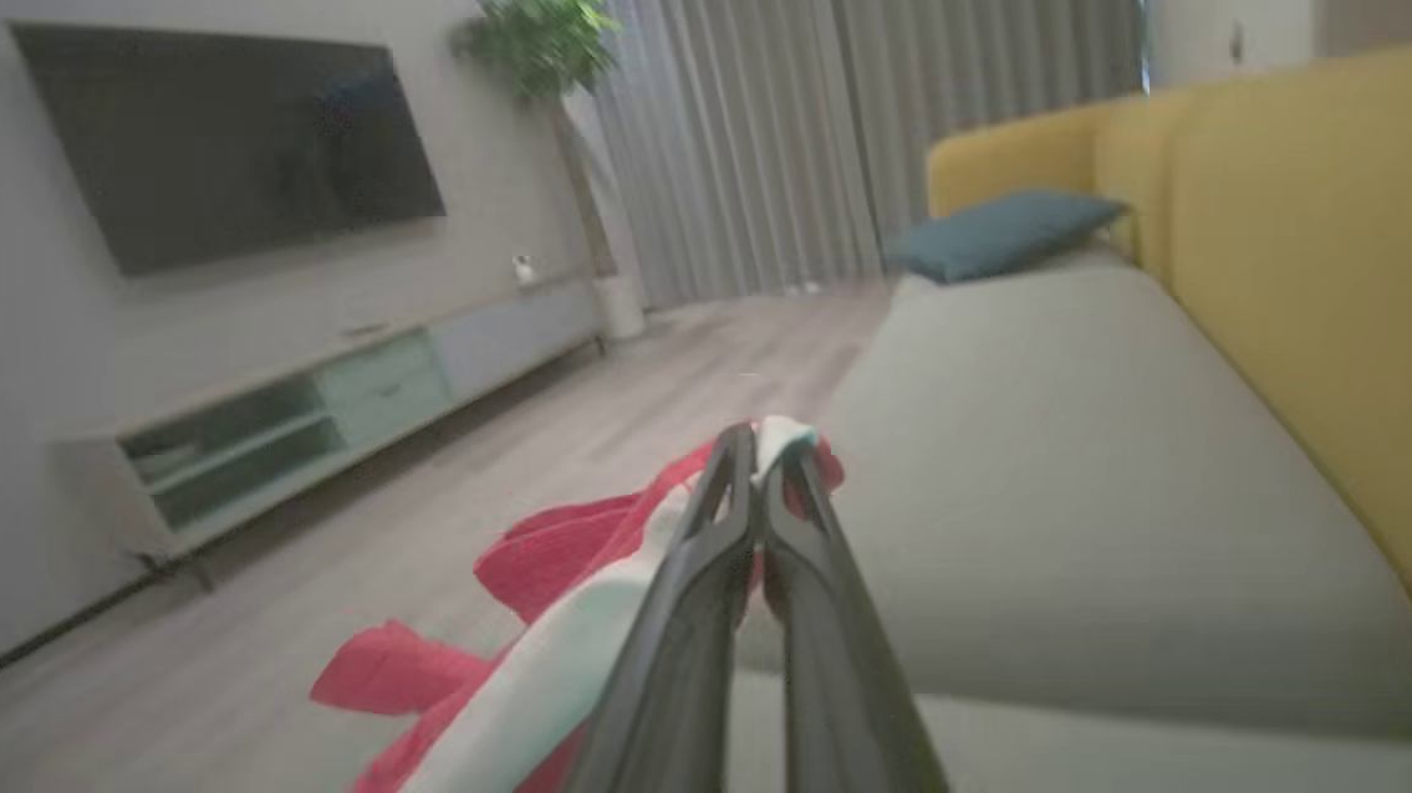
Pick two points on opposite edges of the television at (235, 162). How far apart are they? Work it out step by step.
Real size ≈ 74.2 cm
Endpoints: (210, 34), (253, 253)
Size in pixels = √((253 - 210)² + (253 - 34)²) = 223 px
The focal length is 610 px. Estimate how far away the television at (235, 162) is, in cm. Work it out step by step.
Depth = focal length × real size / size in pixels = 610 × 74.2 / 223 = 203.0 cm
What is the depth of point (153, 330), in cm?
180.5
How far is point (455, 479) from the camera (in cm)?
202.6
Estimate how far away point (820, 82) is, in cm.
338.4
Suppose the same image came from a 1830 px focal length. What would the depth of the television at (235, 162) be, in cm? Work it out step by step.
Depth = focal length × real size / size in pixels = 1830 × 74.2 / 223 = 608.9 cm
